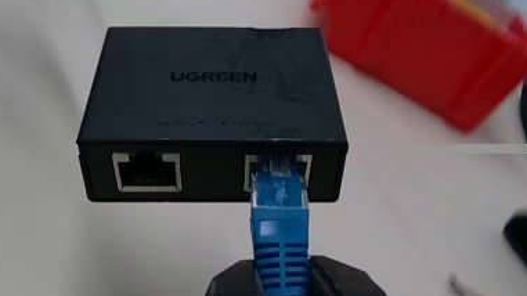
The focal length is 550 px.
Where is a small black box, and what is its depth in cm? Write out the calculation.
Location: (187, 103)
Edges: (85, 114), (340, 114)
Size in pixels = 340 − 85 = 255 px
Real size ≈ 5.6 cm
Depth = focal length × real size ÷ size in pixels = 550 × 5.6 ÷ 255 = 12.1 cm
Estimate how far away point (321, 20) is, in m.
0.369
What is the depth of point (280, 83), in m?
0.126
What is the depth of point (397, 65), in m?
0.362
